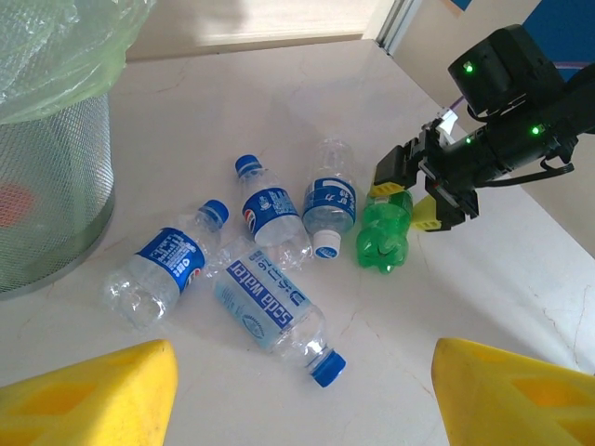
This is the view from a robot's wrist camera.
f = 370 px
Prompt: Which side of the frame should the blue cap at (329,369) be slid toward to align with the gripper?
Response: left

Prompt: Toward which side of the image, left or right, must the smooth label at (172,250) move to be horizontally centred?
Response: right

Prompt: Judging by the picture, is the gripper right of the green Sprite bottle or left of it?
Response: left

